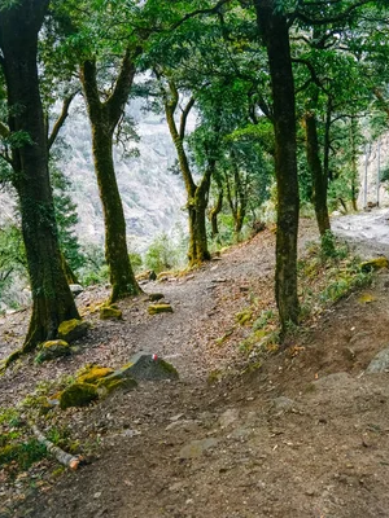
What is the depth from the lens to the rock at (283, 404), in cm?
505.9
